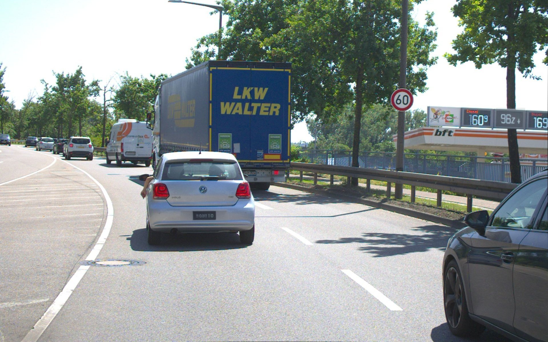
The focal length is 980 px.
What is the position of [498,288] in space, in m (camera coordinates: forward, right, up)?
(7.00, 1.62, -0.86)

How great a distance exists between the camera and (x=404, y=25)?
97.2 feet

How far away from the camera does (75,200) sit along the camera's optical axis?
83.4ft

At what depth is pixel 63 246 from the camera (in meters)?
14.8

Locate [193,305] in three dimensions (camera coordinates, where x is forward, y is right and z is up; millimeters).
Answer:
(9620, -775, -1347)

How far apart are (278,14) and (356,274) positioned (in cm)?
3172

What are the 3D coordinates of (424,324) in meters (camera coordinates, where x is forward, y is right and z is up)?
(8.74, 1.36, -1.40)

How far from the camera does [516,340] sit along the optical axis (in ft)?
22.0

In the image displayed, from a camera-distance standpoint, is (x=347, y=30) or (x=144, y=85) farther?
(x=144, y=85)

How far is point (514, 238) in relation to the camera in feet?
22.8

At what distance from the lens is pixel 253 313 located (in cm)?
920

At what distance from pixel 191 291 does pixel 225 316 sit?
1.52 m

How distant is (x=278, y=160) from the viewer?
29.6 meters

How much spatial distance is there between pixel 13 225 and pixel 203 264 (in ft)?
21.6

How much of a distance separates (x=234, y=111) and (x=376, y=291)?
19139 mm

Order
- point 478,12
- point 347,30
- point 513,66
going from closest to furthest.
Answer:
point 513,66
point 478,12
point 347,30

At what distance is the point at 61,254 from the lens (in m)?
13.8

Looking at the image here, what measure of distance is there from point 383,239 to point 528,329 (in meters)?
9.85

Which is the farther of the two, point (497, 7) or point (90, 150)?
point (90, 150)

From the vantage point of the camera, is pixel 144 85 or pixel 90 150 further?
pixel 144 85

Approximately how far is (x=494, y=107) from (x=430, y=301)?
137 feet

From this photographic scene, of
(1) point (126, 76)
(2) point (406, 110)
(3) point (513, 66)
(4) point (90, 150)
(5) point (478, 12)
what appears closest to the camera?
(3) point (513, 66)

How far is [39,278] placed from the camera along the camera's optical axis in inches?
454
